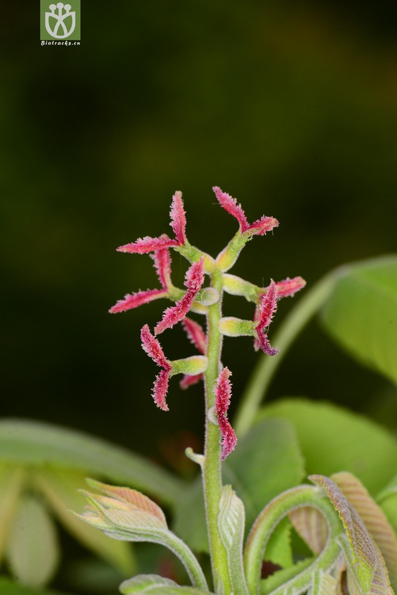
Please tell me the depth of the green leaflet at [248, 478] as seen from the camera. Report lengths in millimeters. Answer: About 216 millimeters.
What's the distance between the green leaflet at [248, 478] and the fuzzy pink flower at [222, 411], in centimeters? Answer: About 5.5 centimeters.
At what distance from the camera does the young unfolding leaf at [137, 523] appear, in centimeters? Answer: About 17.1 centimeters.
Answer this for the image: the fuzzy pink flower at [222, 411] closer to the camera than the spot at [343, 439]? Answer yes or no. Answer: Yes.
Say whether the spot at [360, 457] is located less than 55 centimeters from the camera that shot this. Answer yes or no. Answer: Yes.
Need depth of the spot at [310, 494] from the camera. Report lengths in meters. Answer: About 0.179 meters.
